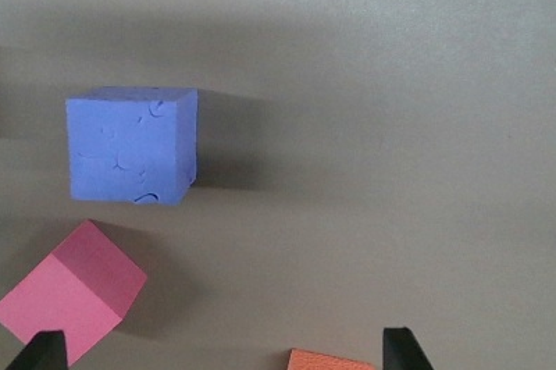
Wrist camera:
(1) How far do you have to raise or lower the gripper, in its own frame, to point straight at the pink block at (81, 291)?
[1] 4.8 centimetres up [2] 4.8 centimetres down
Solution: 2
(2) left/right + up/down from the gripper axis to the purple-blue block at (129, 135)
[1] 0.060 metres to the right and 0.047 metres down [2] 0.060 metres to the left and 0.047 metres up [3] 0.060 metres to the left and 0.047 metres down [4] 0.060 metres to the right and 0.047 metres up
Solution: 2
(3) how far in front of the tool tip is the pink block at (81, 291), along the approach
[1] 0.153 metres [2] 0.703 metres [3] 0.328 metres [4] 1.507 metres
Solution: 1
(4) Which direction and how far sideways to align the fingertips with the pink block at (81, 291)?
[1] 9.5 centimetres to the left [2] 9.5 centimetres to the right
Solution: 1
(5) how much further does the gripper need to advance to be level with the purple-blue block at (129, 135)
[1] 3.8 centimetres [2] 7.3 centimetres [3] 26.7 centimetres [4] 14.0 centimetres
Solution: 4
